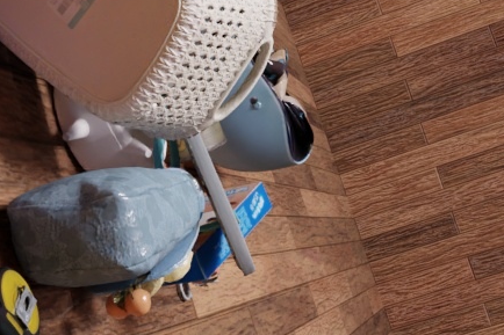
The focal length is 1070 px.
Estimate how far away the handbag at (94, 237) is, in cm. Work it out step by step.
Edge pixels: (11, 240), (206, 205)
Real size ≈ 15.7 cm
Size in pixels = √((206 - 11)² + (240 - 205)²) = 198 px
Distance = focal length × real size / size in pixels = 1070 × 15.7 / 198 = 84.8 cm
